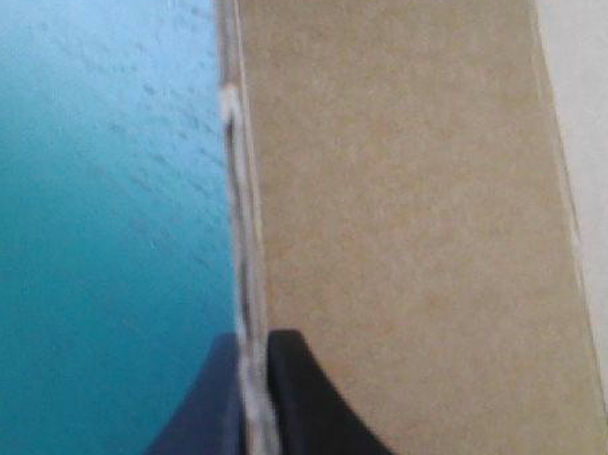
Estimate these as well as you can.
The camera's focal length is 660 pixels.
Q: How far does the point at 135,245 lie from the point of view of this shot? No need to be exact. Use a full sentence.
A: Along the camera's viewing axis, the point at 135,245 is 34 cm out.
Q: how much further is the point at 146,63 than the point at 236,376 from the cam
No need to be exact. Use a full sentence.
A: From the viewpoint, the point at 146,63 is farther than the point at 236,376 by approximately 25 cm.
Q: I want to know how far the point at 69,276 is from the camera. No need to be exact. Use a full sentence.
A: In this image, the depth of the point at 69,276 is roughly 35 cm.
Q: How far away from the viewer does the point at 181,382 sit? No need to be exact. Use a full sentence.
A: From the lens, the point at 181,382 is about 33 cm away.
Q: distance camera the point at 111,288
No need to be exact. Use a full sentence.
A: The range from the camera to the point at 111,288 is 34 cm.
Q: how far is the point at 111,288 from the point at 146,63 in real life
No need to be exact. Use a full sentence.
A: As the crow flies, the point at 146,63 to the point at 111,288 is 12 cm.
